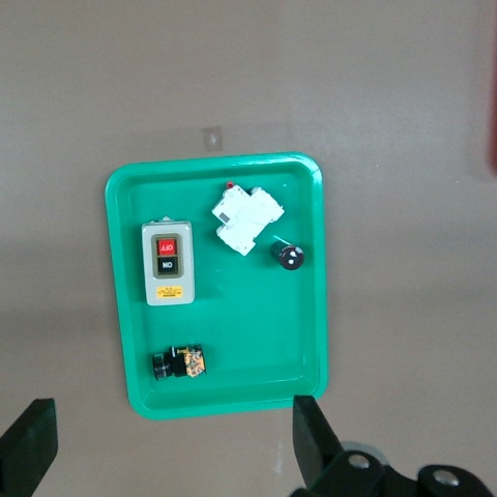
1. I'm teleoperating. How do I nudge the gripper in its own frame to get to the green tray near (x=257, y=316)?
right 8.3 centimeters; down 5.5 centimeters; forward 37.0 centimeters
